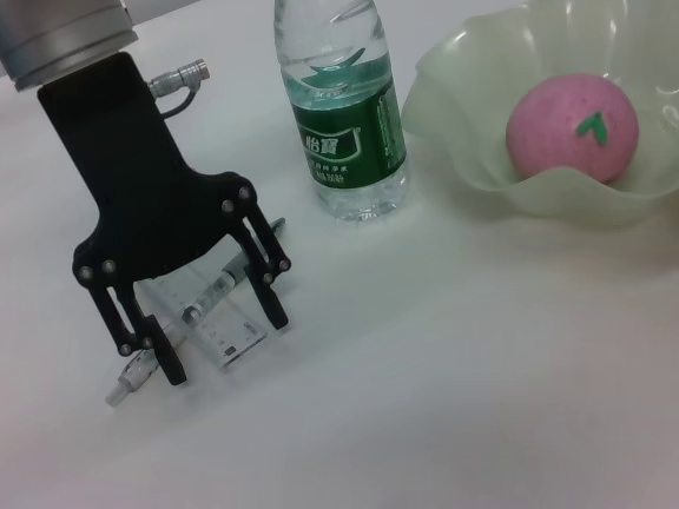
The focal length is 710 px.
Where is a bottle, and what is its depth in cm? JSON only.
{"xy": [343, 119], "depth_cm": 38.4}
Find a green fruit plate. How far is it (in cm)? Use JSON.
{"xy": [455, 85], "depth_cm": 45.6}
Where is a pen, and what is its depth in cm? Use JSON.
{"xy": [197, 308], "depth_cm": 39.4}
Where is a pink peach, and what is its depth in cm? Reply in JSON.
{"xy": [573, 130], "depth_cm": 37.2}
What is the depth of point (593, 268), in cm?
36.0
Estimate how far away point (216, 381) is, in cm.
36.1
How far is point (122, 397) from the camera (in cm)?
36.6
